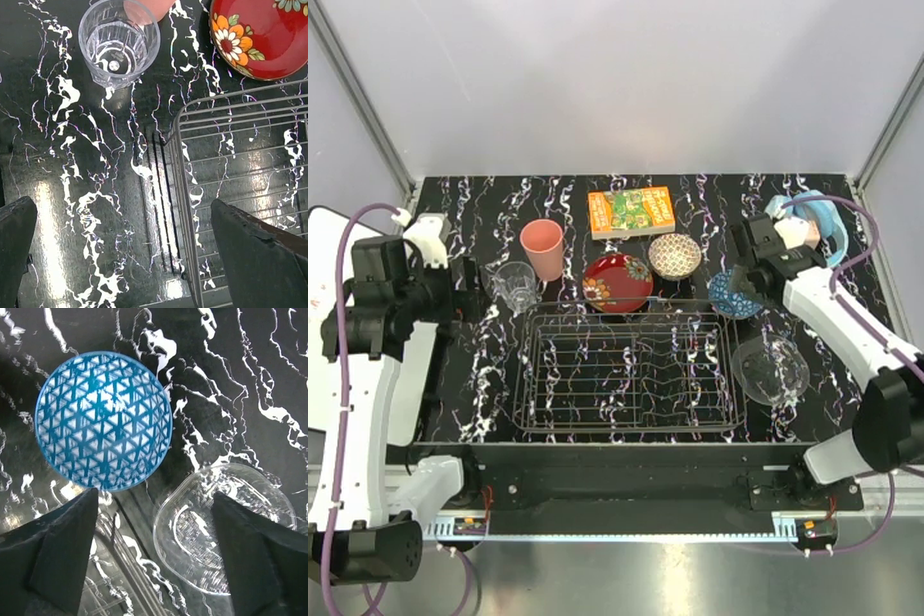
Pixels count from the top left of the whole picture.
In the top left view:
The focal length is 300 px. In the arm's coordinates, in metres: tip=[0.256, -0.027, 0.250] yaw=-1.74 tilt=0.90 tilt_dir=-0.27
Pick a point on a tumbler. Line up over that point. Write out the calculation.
Tumbler: at (118, 42)
Going straight down, the gripper lands at: (102, 182)
Error right in the image ≈ 0.017 m
Error up in the image ≈ 0.180 m
Image right, in the arm's axes = (cos(yaw), sin(yaw)) = (cos(-1.74), sin(-1.74)) = (-0.168, -0.986)
Image up, in the arm's axes = (-sin(yaw), cos(yaw)) = (0.986, -0.168)
Move = error right · image right + error up · image up = 0.017 · (-0.168, -0.986) + 0.180 · (0.986, -0.168) = (0.175, -0.047) m
Target = tip + move = (0.256, -0.027) + (0.175, -0.047) = (0.431, -0.074) m
Distance to move = √(0.175² + (-0.047)²) = 0.181 m
Lined up to begin with (within 0.02 m)? 0.181 ≥ 0.02, so no
